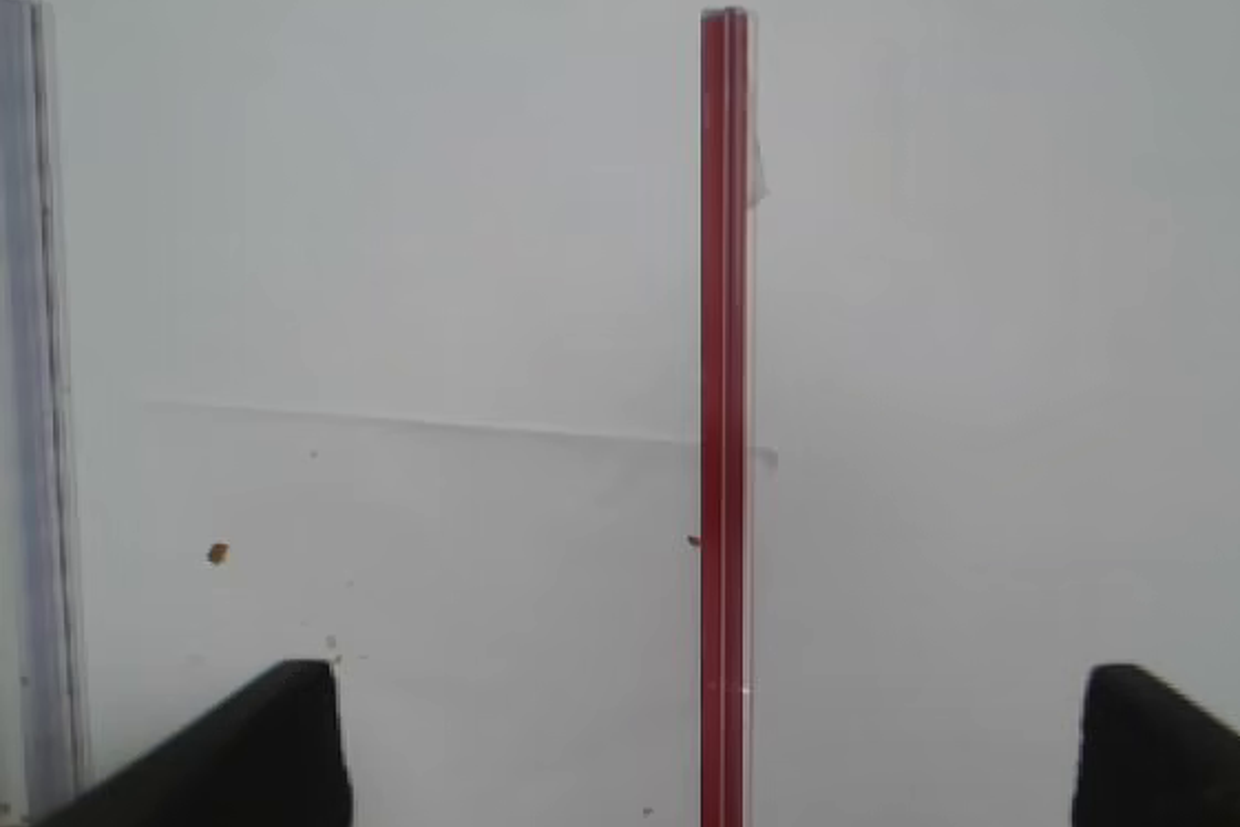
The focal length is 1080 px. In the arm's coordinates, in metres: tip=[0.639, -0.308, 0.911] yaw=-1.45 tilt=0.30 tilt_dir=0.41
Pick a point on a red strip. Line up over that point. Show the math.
Red strip: at (726, 461)
Spot straight below the gripper: (756, 530)
Offset right in the image ≈ -0.007 m
Offset up in the image ≈ 0.017 m
Image right, in the arm's axes = (cos(yaw), sin(yaw)) = (cos(-1.45), sin(-1.45)) = (0.121, -0.993)
Image up, in the arm's axes = (-sin(yaw), cos(yaw)) = (0.993, 0.121)
Move = offset right × image right + offset up × image up = -0.007 × (0.121, -0.993) + 0.017 × (0.993, 0.121) = (0.016, 0.009) m
Goal = tip + move = (0.639, -0.308) + (0.016, 0.009) = (0.655, -0.299) m
Distance to move = √(0.016² + 0.009²) = 0.018 m
Lined up before moving (within 0.02 m)? 0.018 < 0.02, so yes
